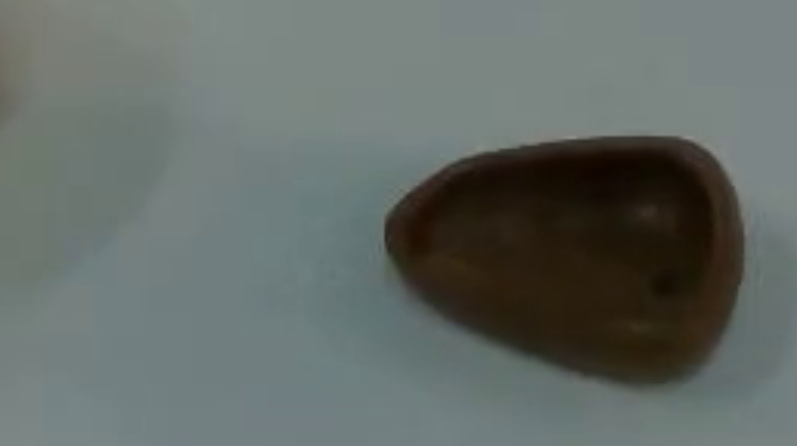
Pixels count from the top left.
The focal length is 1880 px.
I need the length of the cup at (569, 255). About 9.2 cm
